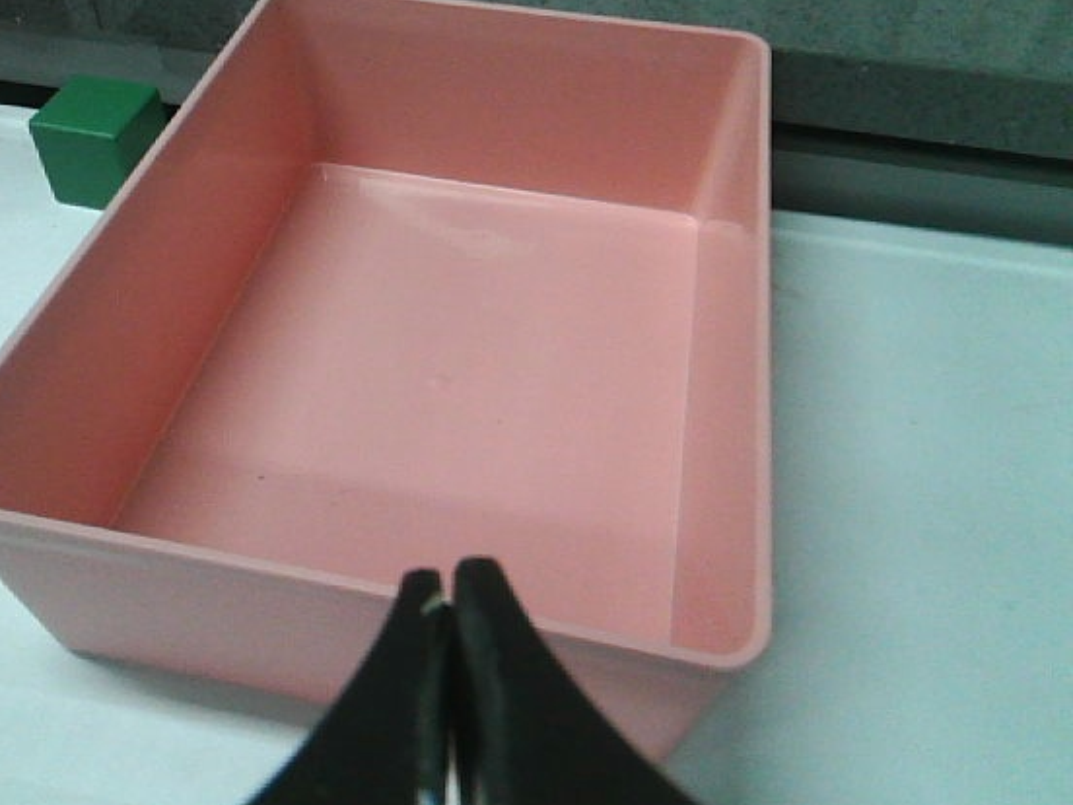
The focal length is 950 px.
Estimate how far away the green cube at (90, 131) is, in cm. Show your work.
Actual size ~ 6.7 cm
Opposite edges: (51, 185), (127, 82)
Apparent size = sqrt((127 - 51)**2 + (185 - 82)**2) = 128 px
Distance = focal length * actual size / apparent size = 950 * 6.7 / 128 = 49.7 cm
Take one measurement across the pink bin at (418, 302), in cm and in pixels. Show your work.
Actual size ~ 23.7 cm
Opposite edges: (28, 318), (766, 403)
Apparent size = sqrt((766 - 28)**2 + (403 - 318)**2) = 743 px
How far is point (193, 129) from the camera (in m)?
0.398
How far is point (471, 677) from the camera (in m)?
0.088
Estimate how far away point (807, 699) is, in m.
0.337
